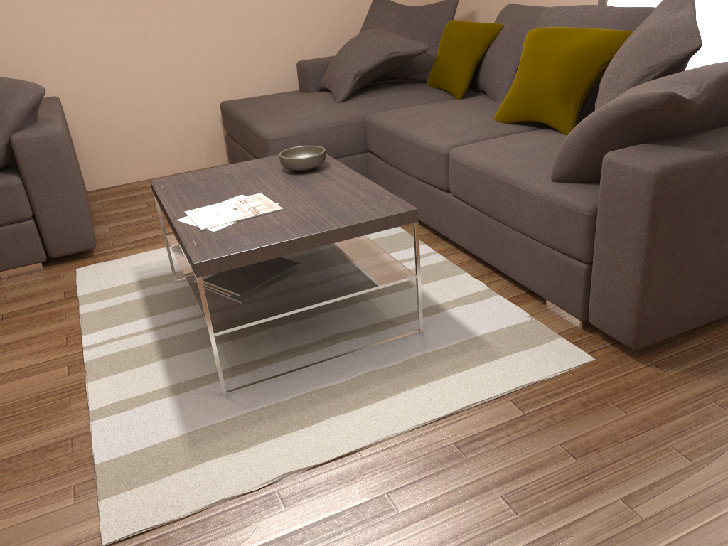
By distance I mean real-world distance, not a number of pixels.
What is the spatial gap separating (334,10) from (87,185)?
240 cm

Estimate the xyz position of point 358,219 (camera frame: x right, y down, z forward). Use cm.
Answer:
(-2, -20, 235)

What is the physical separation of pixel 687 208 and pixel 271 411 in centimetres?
159

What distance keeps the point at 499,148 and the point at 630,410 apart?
1.42m

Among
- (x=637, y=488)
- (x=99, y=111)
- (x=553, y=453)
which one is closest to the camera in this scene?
(x=637, y=488)

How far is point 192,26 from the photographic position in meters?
4.73

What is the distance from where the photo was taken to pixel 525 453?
77.9 inches

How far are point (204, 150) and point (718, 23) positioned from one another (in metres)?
3.65

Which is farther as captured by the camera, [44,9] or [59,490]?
[44,9]

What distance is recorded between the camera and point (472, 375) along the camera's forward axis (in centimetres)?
235

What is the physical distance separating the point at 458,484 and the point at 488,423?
11.7 inches

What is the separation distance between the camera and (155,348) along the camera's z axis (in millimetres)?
2697

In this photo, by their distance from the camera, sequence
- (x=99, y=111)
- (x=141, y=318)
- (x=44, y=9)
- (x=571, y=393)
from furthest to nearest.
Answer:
(x=99, y=111)
(x=44, y=9)
(x=141, y=318)
(x=571, y=393)

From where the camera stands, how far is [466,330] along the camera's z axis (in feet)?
8.62

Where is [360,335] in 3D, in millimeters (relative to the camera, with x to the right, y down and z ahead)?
(-17, 266, 2661)

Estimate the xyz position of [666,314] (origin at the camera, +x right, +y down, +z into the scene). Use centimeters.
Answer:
(110, 15, 229)

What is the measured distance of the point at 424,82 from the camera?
4.71 meters

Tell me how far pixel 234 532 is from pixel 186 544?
0.44ft

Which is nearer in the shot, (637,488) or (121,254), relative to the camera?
(637,488)

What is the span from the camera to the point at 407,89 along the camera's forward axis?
4.43 meters

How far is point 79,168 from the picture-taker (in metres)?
4.22

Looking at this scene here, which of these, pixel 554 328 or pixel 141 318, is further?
pixel 141 318

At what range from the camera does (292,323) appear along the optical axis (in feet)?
9.18
